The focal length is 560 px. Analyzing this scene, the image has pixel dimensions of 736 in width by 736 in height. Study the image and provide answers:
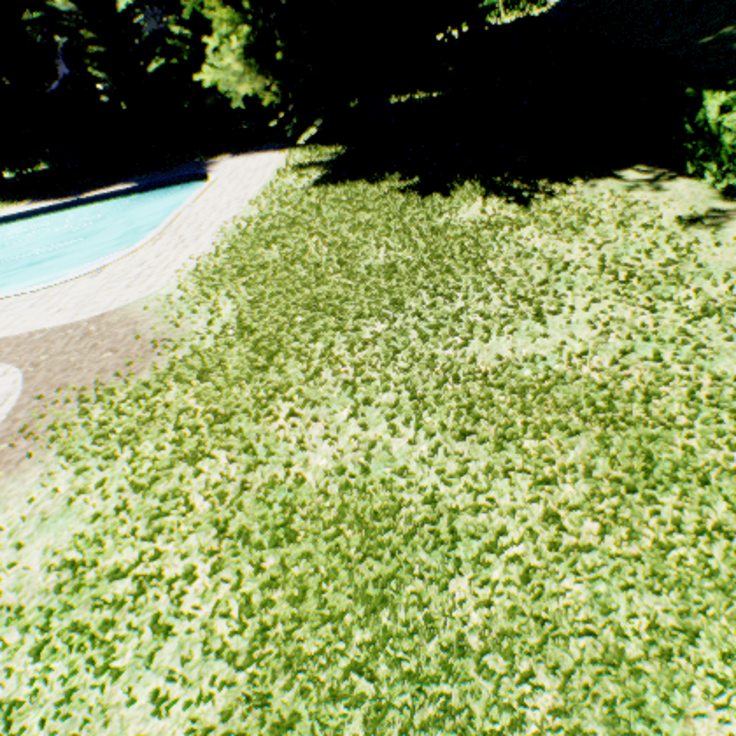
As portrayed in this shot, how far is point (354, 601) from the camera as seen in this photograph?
518 cm

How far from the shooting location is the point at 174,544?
642 cm

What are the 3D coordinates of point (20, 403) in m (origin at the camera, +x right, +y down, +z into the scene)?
(-5.77, 0.52, 10.17)

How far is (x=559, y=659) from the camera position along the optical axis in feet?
14.2

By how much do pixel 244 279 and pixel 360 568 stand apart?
26.3 ft

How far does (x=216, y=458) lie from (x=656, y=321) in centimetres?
594

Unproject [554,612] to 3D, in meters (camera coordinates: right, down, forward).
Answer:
(1.51, 1.92, 4.59)

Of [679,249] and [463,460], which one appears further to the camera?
[679,249]

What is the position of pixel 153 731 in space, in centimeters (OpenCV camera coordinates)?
(-164, 280, 494)

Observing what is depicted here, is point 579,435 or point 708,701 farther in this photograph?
point 579,435

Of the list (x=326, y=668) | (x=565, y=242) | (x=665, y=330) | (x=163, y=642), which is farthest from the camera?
(x=565, y=242)

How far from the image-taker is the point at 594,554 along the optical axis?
4895 mm

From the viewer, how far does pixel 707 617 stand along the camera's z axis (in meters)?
4.17

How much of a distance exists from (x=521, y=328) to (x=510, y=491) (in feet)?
9.74

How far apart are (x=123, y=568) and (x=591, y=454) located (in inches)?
198

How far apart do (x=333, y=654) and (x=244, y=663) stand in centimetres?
78

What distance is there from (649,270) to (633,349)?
1972 mm

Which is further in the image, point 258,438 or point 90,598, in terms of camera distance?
point 258,438

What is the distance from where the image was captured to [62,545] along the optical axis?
6.85 m

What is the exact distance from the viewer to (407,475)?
619 centimetres

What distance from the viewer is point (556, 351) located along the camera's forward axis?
7160mm

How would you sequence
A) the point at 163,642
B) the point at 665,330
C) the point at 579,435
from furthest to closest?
the point at 665,330 → the point at 579,435 → the point at 163,642

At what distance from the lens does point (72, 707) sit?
5283 mm
